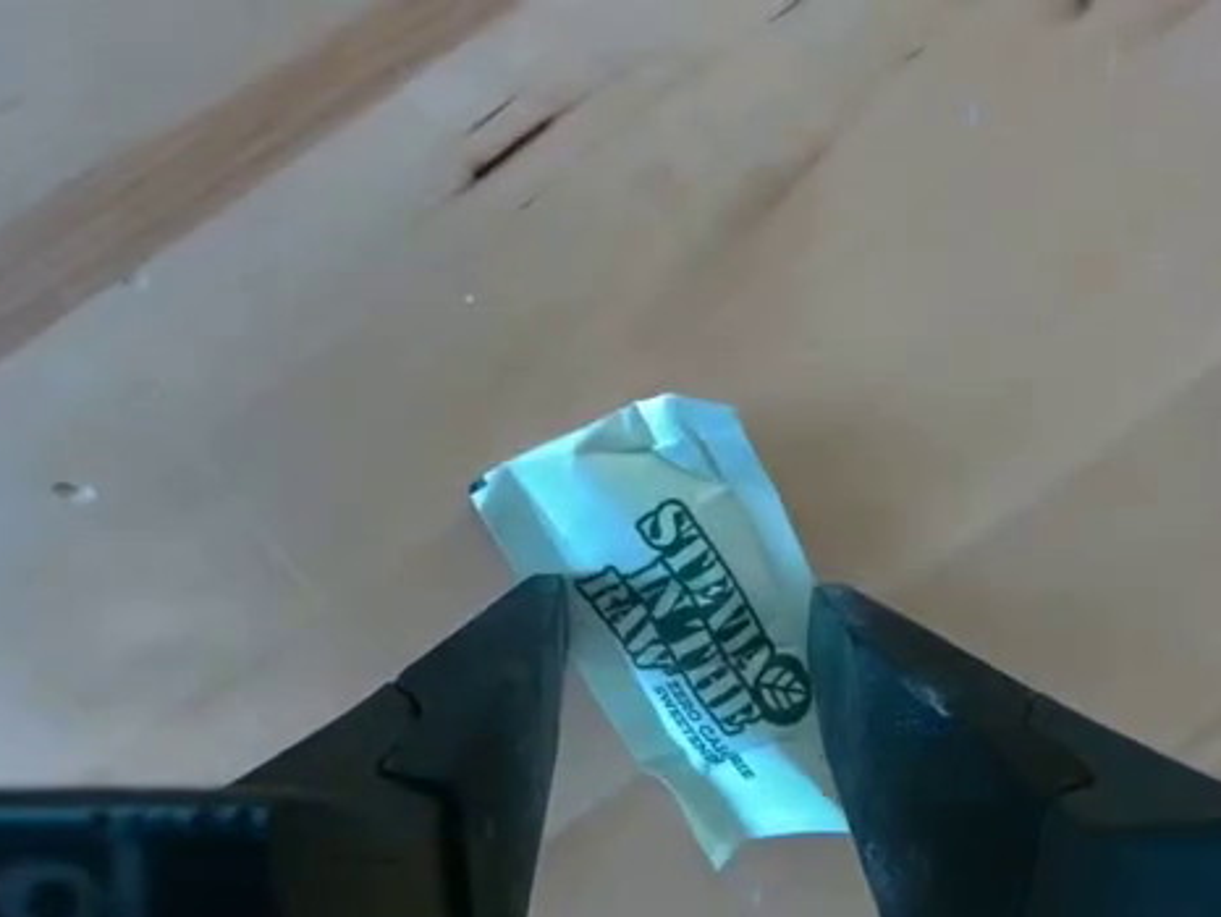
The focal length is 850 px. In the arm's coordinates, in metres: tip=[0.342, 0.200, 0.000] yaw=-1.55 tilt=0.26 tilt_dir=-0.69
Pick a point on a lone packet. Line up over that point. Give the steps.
Lone packet: at (677, 617)
Spot straight below the gripper: (697, 627)
Error right in the image ~ -0.004 m
Error up in the image ~ 0.003 m
Image right, in the arm's axes = (cos(yaw), sin(yaw)) = (cos(-1.55), sin(-1.55)) = (0.021, -1.000)
Image up, in the arm's axes = (-sin(yaw), cos(yaw)) = (1.000, 0.021)
Move = error right * image right + error up * image up = -0.004 * (0.021, -1.000) + 0.003 * (1.000, 0.021) = (0.003, 0.004) m
Goal = tip + move = (0.342, 0.200) + (0.003, 0.004) = (0.345, 0.204) m
Distance to move = sqrt(0.003**2 + 0.004**2) = 0.005 m
Lined up before the move (within 0.02 m)? 0.005 < 0.02, so yes
